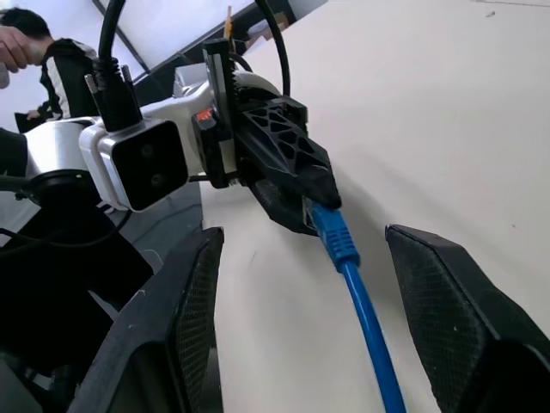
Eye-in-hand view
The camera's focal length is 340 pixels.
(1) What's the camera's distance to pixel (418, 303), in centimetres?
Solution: ~8.1 cm
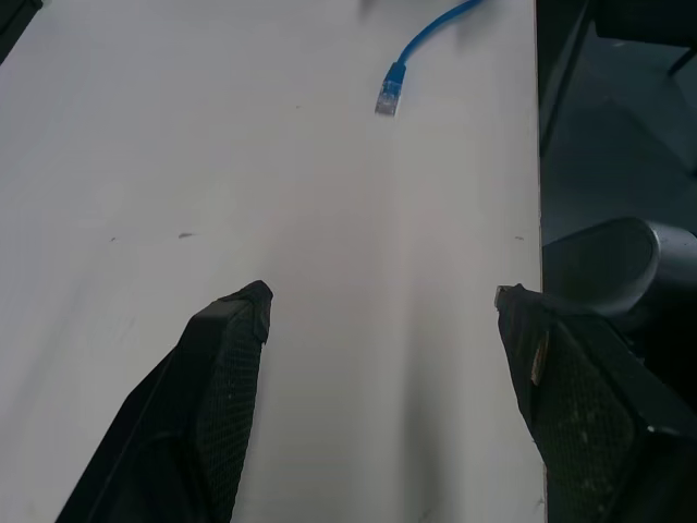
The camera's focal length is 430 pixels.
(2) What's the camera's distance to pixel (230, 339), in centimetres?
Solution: ~7.6 cm
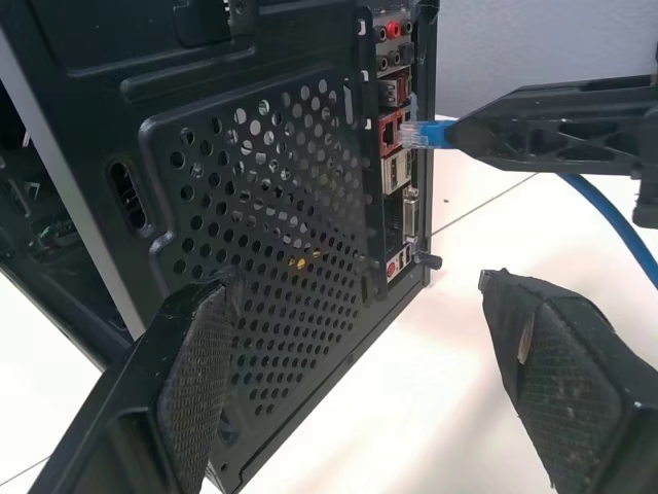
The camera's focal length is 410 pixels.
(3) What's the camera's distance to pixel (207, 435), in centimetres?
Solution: ~7.6 cm
